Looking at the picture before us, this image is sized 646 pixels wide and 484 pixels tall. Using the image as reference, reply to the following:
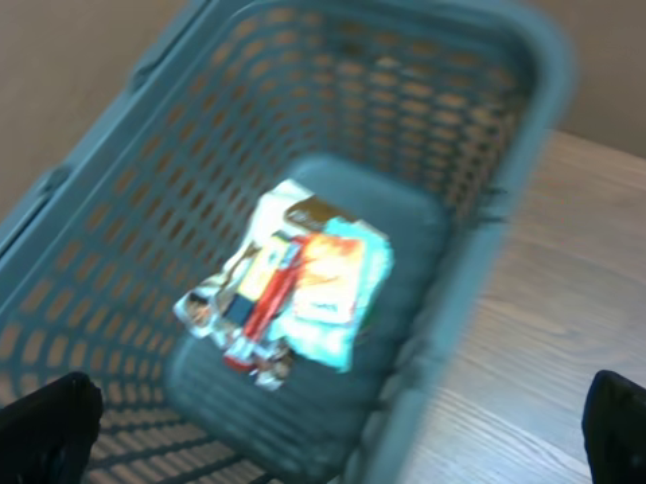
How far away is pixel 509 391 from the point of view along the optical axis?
46.9 centimetres

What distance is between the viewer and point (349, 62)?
420 mm

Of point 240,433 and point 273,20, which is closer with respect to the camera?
point 273,20

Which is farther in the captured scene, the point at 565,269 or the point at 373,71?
the point at 565,269

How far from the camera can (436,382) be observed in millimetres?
221

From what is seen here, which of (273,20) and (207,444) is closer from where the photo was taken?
(273,20)

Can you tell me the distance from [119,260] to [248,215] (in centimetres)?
18.4

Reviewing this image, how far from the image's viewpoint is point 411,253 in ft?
1.684

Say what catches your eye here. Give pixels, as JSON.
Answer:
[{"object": "crumpled foil snack packets", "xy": [288, 291]}, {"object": "grey-blue plastic mesh basket", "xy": [57, 269]}]

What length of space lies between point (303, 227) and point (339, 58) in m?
0.187

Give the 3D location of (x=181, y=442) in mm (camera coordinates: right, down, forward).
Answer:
(-131, 186, 402)

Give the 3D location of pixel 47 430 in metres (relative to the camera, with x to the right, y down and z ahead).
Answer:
(-0.049, 0.033, 0.077)

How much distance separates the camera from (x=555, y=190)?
1.823 feet

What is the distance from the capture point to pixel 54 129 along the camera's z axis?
1.392 feet

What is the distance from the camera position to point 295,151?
562 mm

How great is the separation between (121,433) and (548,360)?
431 mm

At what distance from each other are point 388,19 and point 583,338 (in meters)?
0.395

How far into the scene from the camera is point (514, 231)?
54.1 cm
